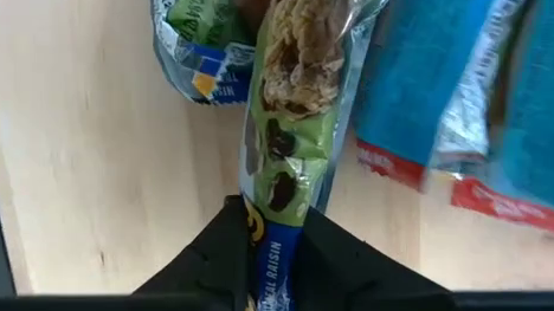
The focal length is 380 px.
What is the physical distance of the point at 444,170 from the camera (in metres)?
0.103

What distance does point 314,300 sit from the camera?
3.07 inches

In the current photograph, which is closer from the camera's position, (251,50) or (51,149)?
(251,50)

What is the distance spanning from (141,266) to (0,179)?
5.6 cm

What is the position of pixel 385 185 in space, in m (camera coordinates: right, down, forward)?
(0.032, 0.009, 0.120)

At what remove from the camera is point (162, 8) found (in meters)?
0.091

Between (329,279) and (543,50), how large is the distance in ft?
0.245

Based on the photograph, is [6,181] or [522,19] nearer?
[522,19]

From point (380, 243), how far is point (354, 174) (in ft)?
0.079

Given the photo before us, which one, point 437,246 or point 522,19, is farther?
point 437,246

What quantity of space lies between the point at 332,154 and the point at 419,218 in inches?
2.10

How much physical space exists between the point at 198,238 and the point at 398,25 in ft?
0.216

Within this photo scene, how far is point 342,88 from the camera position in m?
0.081

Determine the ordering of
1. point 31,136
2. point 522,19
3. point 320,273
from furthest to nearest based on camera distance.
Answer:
point 31,136
point 522,19
point 320,273

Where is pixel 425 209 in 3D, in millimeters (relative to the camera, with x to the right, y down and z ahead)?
(45, 16, 122)

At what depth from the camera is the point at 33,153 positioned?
11.9 cm

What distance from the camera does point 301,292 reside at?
86mm

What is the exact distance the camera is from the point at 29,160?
0.119 meters

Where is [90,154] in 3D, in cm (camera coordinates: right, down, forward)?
(-6.0, 0.0, 11.9)

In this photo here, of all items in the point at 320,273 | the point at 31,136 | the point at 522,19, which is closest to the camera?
the point at 320,273

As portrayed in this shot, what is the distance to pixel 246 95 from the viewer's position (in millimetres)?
95

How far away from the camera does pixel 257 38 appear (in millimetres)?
86

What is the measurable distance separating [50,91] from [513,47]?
0.130 meters
